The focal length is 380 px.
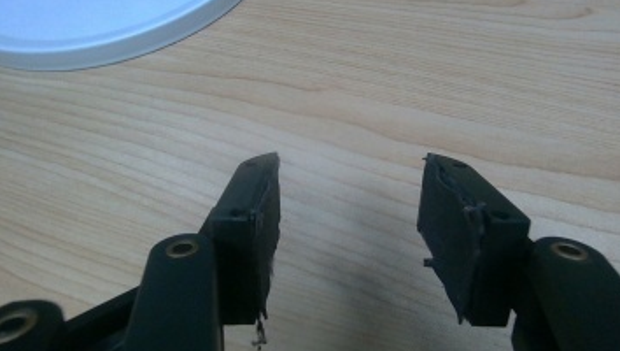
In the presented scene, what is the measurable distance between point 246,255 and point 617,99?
0.599 feet

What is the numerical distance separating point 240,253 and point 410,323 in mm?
75

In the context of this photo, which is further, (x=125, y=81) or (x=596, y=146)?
(x=125, y=81)

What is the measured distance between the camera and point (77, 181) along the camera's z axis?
0.162 m

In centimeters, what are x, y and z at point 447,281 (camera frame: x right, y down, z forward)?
(3.1, 2.4, 8.5)

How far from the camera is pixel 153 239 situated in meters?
0.146

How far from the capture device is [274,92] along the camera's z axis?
182 mm

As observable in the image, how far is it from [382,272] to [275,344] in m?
0.043

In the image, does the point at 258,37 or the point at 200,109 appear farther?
the point at 258,37

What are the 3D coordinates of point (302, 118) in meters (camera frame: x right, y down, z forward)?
(-0.004, -0.026, 0.173)

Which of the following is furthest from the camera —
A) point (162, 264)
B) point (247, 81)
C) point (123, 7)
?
point (123, 7)

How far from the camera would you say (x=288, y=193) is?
0.152m

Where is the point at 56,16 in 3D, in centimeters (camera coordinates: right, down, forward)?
(-14.2, -8.9, 21.2)

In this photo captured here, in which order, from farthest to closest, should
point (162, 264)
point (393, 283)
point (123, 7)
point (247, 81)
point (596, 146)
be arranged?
point (123, 7), point (247, 81), point (596, 146), point (393, 283), point (162, 264)

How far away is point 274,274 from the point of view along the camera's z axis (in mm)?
137

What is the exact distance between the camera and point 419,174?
15.3cm

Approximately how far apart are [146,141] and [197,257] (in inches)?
4.72

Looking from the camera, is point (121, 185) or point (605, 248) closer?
point (605, 248)

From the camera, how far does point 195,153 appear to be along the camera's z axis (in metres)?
0.166

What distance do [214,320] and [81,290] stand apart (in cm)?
10.8

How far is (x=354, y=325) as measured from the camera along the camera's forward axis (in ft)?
0.409

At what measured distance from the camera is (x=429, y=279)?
13.1 cm

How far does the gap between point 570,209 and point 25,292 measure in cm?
20.2
